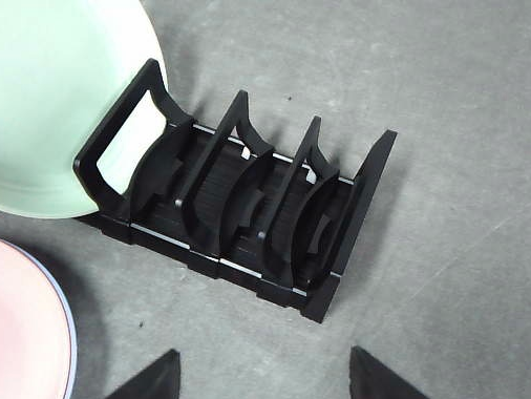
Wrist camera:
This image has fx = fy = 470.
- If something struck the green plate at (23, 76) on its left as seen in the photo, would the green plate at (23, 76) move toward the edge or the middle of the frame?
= the middle
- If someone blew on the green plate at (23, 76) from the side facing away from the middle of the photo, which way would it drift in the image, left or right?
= right
